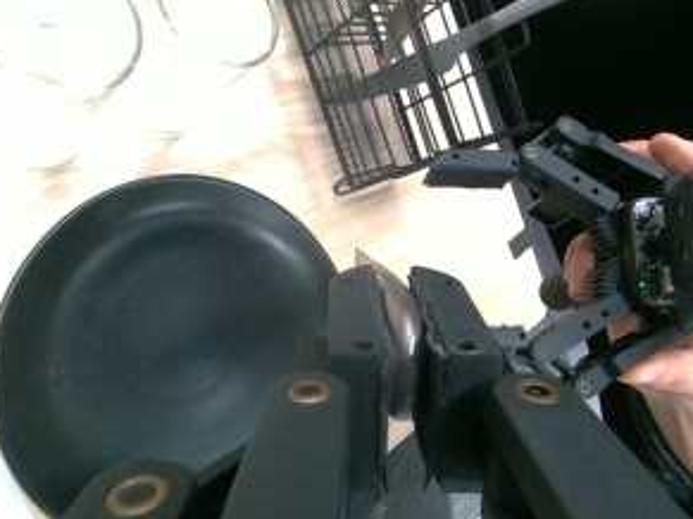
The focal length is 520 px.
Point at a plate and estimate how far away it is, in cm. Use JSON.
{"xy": [163, 305], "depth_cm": 30.5}
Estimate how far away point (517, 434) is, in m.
0.06
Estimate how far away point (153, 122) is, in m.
0.31
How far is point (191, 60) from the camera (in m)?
0.24
